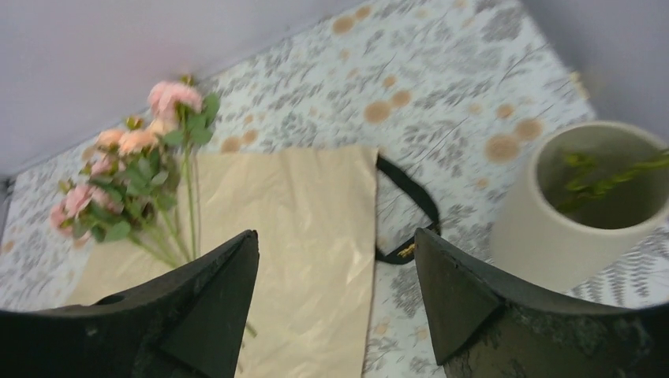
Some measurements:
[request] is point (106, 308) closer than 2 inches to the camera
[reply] No.
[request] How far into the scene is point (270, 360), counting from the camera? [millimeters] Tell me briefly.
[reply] Point (270, 360) is at a depth of 438 millimeters.
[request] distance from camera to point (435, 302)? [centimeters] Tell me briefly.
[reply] In camera coordinates, point (435, 302) has a depth of 11.8 centimeters.
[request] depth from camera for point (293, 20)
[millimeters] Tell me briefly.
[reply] Seen from the camera, point (293, 20) lies at a depth of 623 millimeters.
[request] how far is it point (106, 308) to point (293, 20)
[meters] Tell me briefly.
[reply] Measured point to point, point (106, 308) and point (293, 20) are 0.656 meters apart.
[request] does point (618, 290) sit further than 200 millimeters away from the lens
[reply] Yes.
